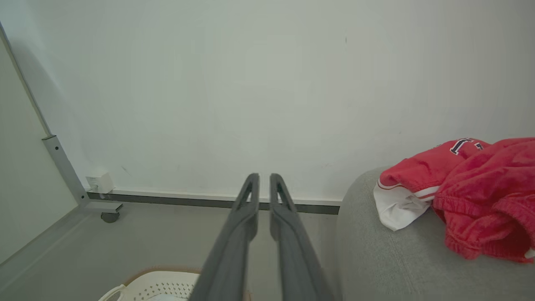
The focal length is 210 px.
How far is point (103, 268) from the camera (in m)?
0.660
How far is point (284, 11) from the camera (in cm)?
52.2
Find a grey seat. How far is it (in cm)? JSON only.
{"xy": [400, 261], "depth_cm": 26.4}
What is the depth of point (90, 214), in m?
0.895
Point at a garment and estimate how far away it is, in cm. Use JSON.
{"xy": [409, 182], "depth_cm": 28.3}
